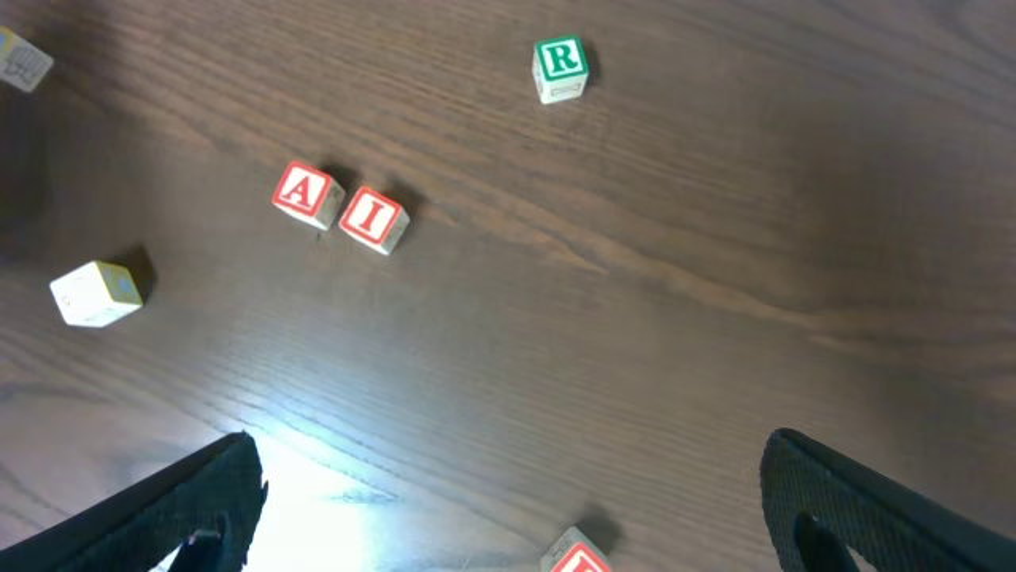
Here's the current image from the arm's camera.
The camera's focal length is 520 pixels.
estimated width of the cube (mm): 38
